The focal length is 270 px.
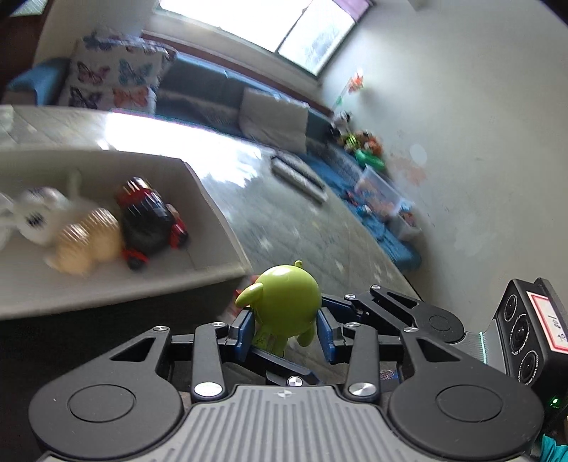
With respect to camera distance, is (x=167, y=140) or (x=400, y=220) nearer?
(x=167, y=140)

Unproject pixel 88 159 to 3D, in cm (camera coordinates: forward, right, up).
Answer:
(21.6, -21.4, 10.0)

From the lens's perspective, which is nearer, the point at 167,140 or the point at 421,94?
the point at 167,140

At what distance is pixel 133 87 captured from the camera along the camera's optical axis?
3.530ft

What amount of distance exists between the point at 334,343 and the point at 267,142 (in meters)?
1.87

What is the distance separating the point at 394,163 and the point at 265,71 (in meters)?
1.55

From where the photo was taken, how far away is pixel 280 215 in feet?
1.54

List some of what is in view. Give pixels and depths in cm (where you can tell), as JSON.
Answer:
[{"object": "white box", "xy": [220, 235], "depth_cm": 24.0}, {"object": "quilted table", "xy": [302, 242], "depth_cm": 44.5}, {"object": "black-red toy", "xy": [149, 220], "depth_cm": 22.1}, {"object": "peanut toy", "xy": [85, 245], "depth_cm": 17.3}, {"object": "white rabbit", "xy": [32, 219]}]

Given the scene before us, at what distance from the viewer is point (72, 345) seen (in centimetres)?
13.9

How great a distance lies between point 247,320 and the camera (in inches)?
4.85

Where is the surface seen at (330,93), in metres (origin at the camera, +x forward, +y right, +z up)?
(2.468, 0.487, 1.700)

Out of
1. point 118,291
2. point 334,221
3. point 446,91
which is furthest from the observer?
point 446,91

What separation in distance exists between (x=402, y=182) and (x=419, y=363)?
2179 mm

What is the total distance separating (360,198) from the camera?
190.1 cm

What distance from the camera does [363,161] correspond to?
6.579 feet

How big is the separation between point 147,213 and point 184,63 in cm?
171.3

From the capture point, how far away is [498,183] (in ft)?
4.49

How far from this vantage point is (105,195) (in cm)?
26.0
